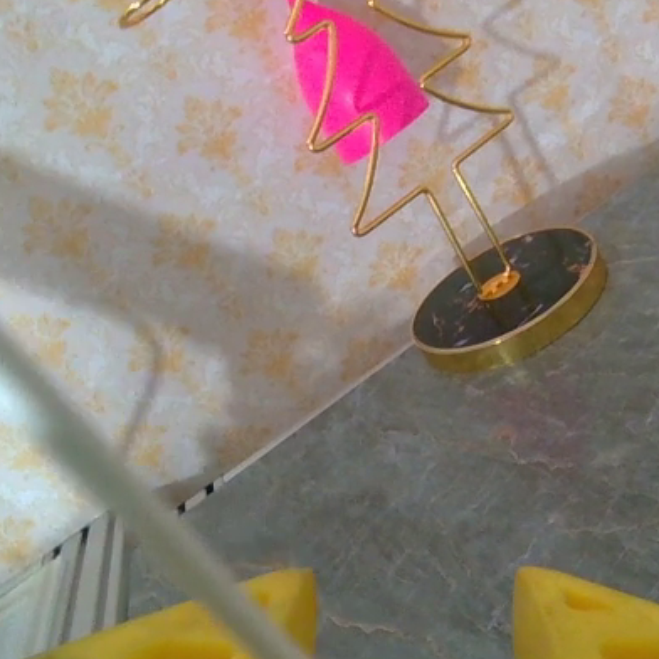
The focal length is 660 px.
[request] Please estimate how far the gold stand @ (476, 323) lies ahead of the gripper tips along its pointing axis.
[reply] 14.5 inches
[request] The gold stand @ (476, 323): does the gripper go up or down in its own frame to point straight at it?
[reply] down
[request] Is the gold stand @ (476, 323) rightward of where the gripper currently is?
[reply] yes
